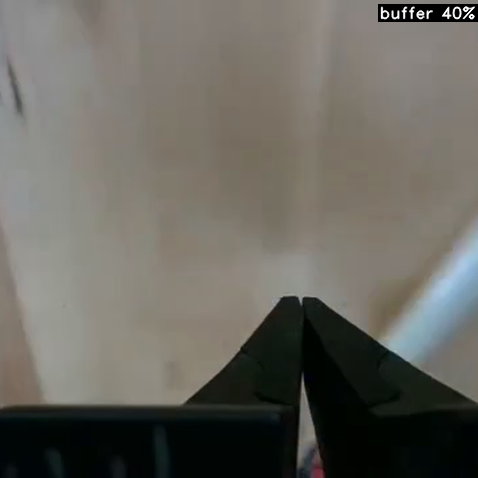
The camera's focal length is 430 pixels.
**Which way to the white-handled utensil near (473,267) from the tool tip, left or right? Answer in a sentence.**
To center on the white-handled utensil near (473,267), the arm must translate right.

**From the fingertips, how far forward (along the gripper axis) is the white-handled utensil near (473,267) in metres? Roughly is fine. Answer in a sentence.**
Along the gripper's pointing direction, the white-handled utensil near (473,267) lies ahead of the fingertips by 0.02 m.

